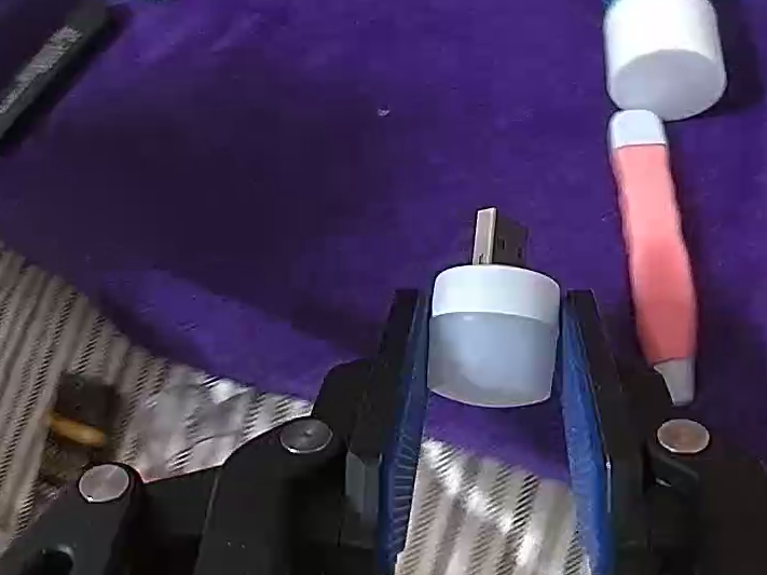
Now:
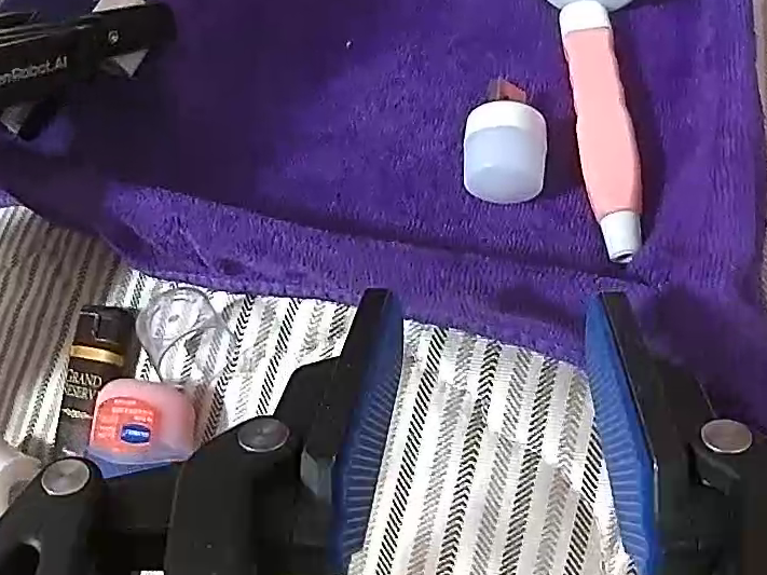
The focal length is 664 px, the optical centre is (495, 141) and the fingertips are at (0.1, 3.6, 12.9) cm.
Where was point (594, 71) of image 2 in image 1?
[651, 195]
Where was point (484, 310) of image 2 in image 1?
[521, 447]
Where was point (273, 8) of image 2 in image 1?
[297, 50]
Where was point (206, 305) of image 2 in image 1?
[205, 396]
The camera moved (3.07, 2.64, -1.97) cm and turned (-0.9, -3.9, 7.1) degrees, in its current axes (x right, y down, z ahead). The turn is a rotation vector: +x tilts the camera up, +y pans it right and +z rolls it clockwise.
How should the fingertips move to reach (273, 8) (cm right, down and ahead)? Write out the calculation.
Same point in image 1: (297, 50)
Lens distortion: too large to triangulate
Estimated depth ~ 25.8 cm
Right of the camera ~ -9.1 cm
Down from the camera ~ -5.5 cm
From the fingertips = (right, down, depth) - fingertips = (-9.1, -5.5, 25.8) - (0.1, 3.6, 12.9) = (-9.2, -9.1, 12.9) cm
Between the fingers? no
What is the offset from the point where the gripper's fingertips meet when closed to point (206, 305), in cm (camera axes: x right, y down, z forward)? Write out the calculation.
Same point in image 1: (205, 396)
Lens distortion: too large to triangulate
Estimated depth ~ 19.6 cm
Right of the camera ~ -9.3 cm
Down from the camera ~ 5.3 cm
From the fingertips = (right, down, depth) - fingertips = (-9.3, 5.3, 19.6) - (0.1, 3.6, 12.9) = (-9.4, 1.7, 6.7) cm
Between the fingers? no
